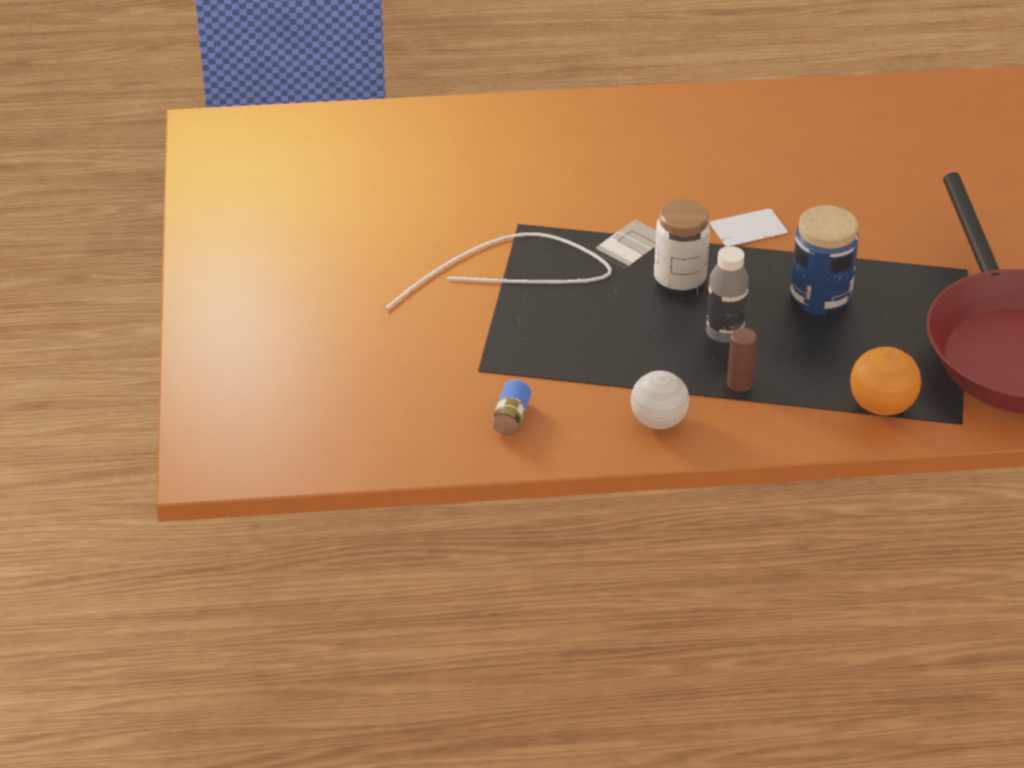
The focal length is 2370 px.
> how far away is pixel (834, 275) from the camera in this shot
9.3 ft.
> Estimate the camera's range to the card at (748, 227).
9.9 ft.
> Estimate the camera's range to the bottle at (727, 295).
9.2 ft.
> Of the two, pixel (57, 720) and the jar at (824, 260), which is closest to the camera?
The jar at (824, 260).
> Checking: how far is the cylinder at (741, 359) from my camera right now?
9.0 ft.
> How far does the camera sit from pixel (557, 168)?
10.2 ft.
